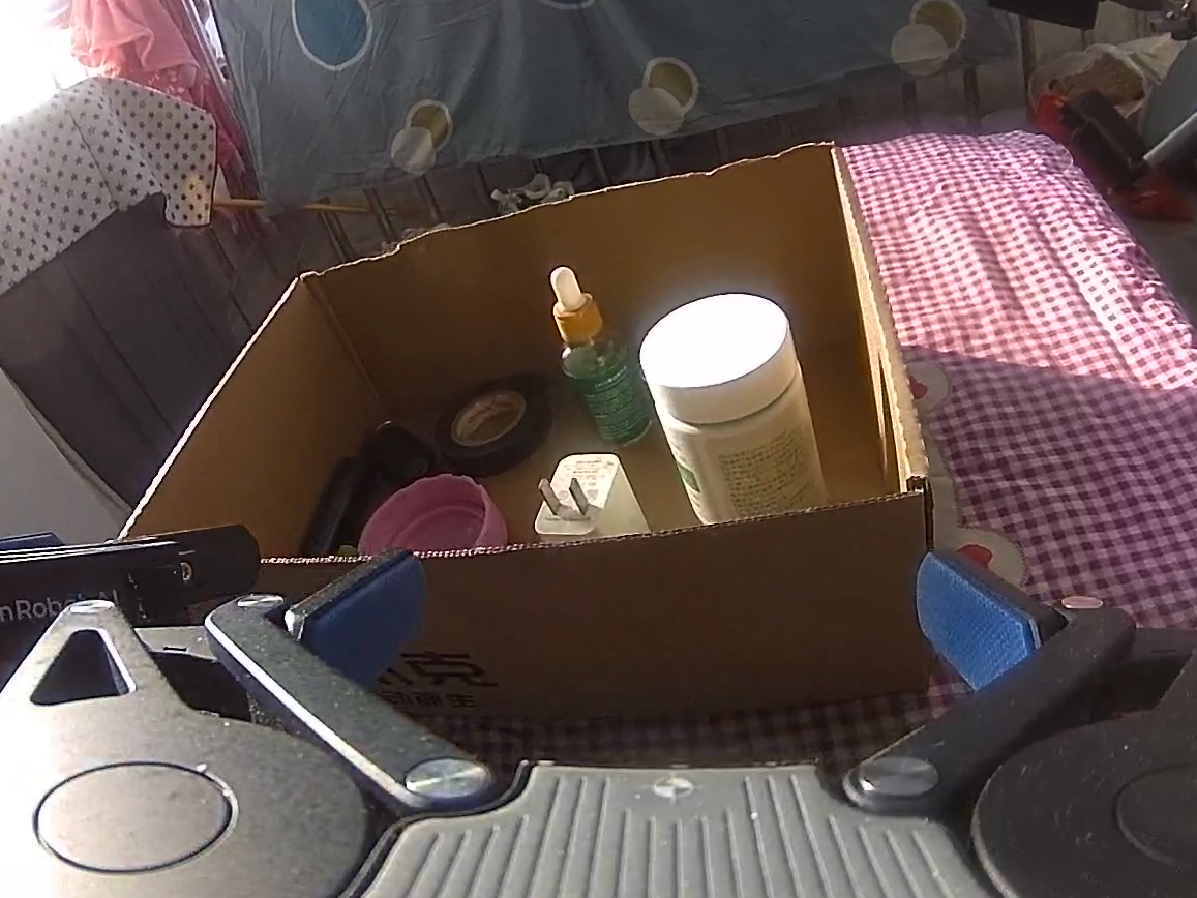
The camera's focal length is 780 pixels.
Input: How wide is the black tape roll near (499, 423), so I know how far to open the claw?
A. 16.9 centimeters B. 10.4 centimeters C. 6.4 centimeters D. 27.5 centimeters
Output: C
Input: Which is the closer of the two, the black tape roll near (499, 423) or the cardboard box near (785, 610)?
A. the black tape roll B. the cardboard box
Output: B
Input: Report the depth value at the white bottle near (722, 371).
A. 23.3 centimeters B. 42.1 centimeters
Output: A
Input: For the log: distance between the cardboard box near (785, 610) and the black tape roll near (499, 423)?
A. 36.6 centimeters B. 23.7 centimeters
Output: B
